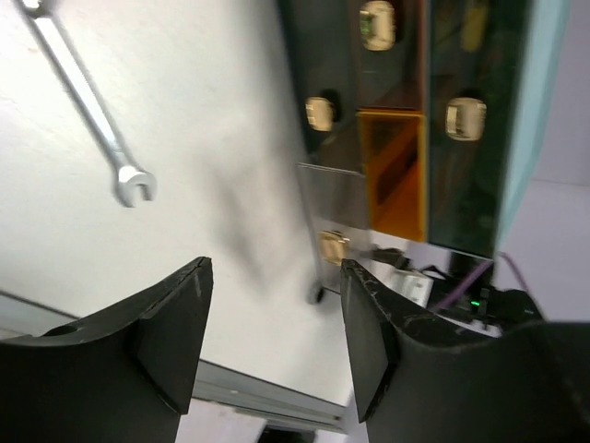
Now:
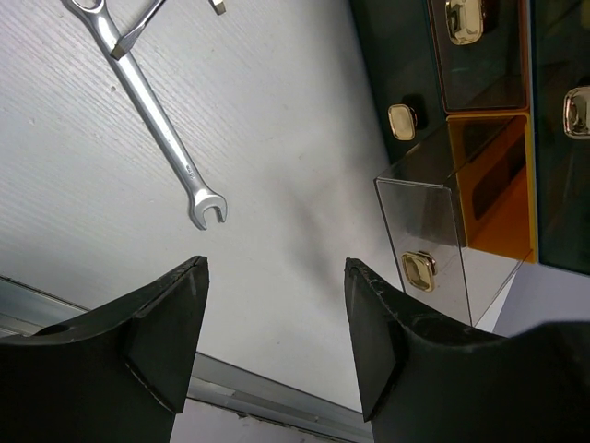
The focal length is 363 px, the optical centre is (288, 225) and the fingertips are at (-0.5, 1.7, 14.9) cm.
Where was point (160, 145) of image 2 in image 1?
[84, 117]
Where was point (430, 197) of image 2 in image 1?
[342, 186]
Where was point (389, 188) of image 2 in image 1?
[308, 175]
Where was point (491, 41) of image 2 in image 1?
[395, 51]
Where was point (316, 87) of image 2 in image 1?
[242, 73]
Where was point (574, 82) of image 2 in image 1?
[457, 93]
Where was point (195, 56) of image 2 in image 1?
[123, 28]
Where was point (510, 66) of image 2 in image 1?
[408, 74]
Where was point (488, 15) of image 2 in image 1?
[397, 27]
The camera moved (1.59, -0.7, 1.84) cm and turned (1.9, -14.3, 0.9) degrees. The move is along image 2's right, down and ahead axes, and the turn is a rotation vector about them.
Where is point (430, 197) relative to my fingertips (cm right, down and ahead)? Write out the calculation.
Match in image 1: (342, 186)
Lens distortion: small, but the parallax is too slight for a reliable depth
Depth by eye ~ 26.1 cm
Right of the camera = (x - centre x) * depth / focal length = (430 - 288) * 26.1 / 363 = 10.2 cm
Down from the camera = (y - centre y) * depth / focal length = (197 - 225) * 26.1 / 363 = -2.0 cm
Offset = (right, down, depth) - fingertips = (10.2, -2.0, 26.1) - (-0.5, 1.7, 14.9) = (10.7, -3.7, 11.2) cm
Is that point where the fingertips would close? no
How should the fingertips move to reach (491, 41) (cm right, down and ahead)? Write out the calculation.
Match in image 1: (395, 51)
Lens distortion: small
With the camera's turn undone = (395, 51) rotated by (-1.9, 14.3, -0.9) degrees = (498, 44)
Shift in x = 498 - 491 = 7 px, too small to triangulate
Depth by eye ~ 27.8 cm
Right of the camera ~ 15.8 cm
Down from the camera ~ -14.2 cm
Offset = (right, down, depth) - fingertips = (15.8, -14.2, 27.8) - (-0.5, 1.7, 14.9) = (16.3, -15.9, 12.9) cm
Is that point where the fingertips would close? no
